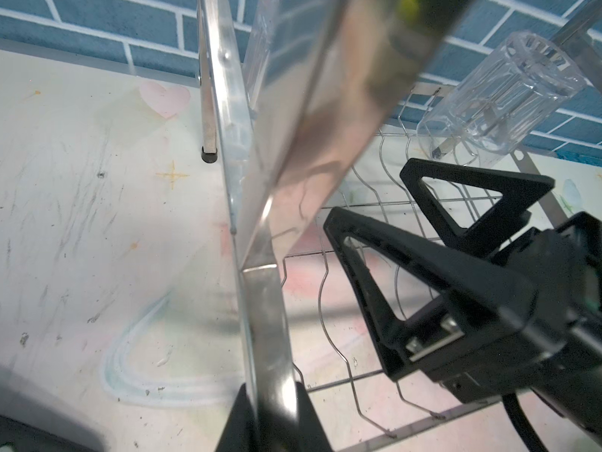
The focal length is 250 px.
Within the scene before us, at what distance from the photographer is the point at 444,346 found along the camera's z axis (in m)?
0.096

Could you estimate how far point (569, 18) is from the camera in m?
0.333

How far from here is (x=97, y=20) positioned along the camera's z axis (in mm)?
258

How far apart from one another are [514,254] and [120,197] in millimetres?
271

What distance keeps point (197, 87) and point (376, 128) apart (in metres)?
0.307

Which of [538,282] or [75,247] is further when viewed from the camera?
[75,247]

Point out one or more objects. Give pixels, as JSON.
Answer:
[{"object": "rack", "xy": [309, 117]}]

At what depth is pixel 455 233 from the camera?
180 millimetres

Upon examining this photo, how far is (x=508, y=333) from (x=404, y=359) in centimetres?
4.0

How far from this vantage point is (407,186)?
18.8cm

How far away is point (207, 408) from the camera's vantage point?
0.171 metres

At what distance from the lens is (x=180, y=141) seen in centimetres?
25.6

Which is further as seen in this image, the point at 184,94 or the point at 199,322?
the point at 184,94

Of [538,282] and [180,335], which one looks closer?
[538,282]

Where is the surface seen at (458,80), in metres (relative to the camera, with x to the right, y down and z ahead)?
(0.203, -0.177, 0.381)

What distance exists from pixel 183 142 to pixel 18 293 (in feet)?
0.590

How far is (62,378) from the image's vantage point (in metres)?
0.147

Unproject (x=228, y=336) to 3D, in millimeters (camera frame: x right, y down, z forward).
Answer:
(-61, 85, 196)
